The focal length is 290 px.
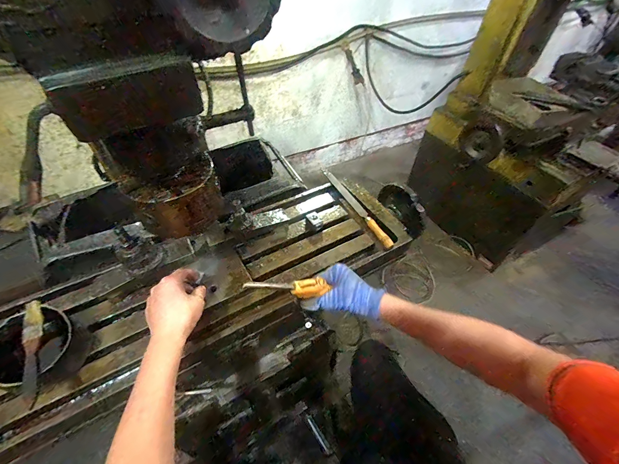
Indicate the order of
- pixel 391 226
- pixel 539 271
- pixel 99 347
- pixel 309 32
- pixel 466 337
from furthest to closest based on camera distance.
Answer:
pixel 309 32 → pixel 539 271 → pixel 391 226 → pixel 99 347 → pixel 466 337

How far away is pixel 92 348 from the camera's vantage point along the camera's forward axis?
0.44 m

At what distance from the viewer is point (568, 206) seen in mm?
1214

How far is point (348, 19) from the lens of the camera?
1743mm

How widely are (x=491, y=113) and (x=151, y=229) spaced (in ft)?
3.81

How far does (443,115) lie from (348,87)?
1.958 ft

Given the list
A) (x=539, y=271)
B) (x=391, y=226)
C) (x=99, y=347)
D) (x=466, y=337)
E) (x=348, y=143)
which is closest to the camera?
(x=466, y=337)

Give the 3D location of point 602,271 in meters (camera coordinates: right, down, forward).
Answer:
(1.283, 0.172, 1.274)

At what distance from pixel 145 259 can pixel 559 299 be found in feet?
5.47

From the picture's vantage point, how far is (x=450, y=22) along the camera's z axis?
5.942 feet

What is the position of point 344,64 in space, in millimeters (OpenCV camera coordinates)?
(200, -948, 1643)

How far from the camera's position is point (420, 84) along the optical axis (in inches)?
81.53

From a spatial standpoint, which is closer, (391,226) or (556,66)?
(391,226)

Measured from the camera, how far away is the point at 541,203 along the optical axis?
1287 millimetres

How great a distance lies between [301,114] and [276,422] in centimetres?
166.0

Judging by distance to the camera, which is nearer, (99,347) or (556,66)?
(99,347)

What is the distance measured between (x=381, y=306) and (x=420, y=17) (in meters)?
1.94

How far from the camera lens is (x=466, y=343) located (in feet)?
1.32

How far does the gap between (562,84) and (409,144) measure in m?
1.32

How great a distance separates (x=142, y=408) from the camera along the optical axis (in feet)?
0.94

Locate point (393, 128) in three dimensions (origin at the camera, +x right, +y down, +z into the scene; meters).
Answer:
(0.676, -0.835, 2.350)

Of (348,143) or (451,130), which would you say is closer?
(451,130)

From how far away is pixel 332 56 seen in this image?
1.58 metres
